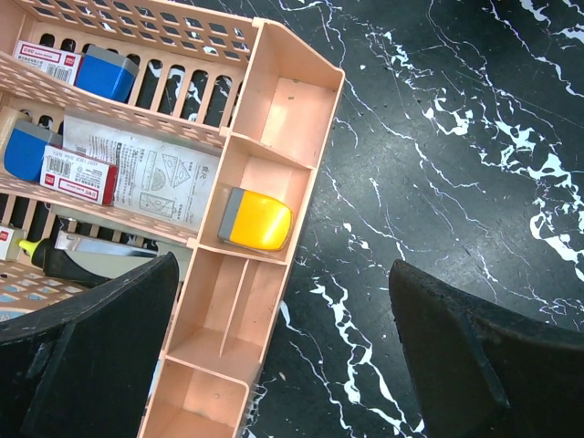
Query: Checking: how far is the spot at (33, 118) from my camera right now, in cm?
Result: Estimated at 35.4cm.
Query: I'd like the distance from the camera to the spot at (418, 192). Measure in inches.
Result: The camera is 12.4in from the spot at (418, 192).
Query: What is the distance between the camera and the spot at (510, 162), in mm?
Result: Approximately 308mm.
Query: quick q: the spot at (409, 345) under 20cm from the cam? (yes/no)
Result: yes
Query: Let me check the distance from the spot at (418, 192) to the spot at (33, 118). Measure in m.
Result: They're about 0.380m apart.
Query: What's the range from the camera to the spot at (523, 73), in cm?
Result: 31.0cm or so.
